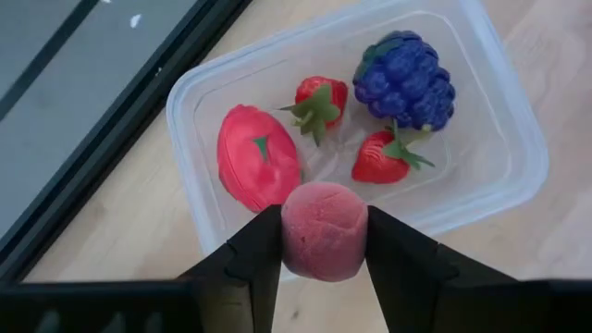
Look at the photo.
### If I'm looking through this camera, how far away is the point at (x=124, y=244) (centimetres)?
Maybe 21.3 cm.

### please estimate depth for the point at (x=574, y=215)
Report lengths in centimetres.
Depth: 17.9 cm.

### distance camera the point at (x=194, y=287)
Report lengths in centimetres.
About 3.5 cm from the camera.

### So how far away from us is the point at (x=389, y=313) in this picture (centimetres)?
Maybe 8.3 cm.

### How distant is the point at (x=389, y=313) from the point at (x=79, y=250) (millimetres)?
They're about 230 mm apart.

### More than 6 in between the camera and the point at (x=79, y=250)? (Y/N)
Y

